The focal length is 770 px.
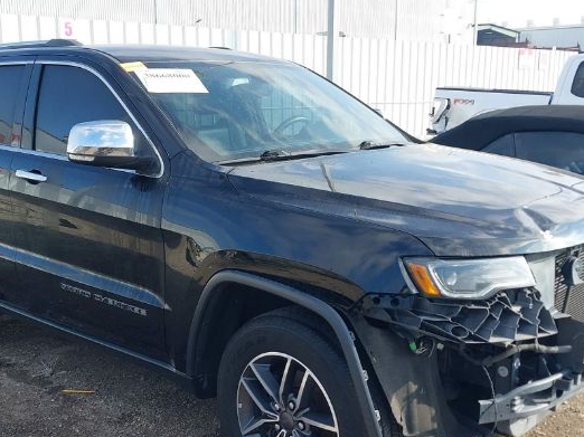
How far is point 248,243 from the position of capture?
3099 millimetres

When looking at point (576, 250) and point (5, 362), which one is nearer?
point (576, 250)

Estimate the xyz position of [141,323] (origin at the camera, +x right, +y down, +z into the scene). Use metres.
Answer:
(-0.72, 0.50, 3.64)

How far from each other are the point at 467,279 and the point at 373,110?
2304mm

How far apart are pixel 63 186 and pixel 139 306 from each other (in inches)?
31.1

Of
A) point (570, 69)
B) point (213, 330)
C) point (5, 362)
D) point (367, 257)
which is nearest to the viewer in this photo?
point (367, 257)

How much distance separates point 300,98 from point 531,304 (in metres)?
1.96

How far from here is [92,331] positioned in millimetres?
3968

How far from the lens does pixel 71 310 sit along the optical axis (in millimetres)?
4026

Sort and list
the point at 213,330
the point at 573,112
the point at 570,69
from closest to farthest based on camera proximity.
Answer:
1. the point at 213,330
2. the point at 573,112
3. the point at 570,69

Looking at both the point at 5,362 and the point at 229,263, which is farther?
the point at 5,362

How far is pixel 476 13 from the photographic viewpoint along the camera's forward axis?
41.4 meters

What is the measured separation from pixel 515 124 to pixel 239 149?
11.6 ft

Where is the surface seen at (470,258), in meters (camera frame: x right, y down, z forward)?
(0.64, 0.15, 2.77)

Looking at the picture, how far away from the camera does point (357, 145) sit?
409cm

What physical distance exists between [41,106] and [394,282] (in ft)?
7.96

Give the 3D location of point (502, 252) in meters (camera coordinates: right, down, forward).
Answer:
(0.77, 0.12, 2.79)

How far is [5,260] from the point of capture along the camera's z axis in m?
4.36

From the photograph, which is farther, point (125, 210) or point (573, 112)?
point (573, 112)

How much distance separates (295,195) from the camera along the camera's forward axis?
312cm

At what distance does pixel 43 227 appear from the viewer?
4.06 meters

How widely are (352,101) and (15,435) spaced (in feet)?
8.93

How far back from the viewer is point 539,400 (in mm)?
2865
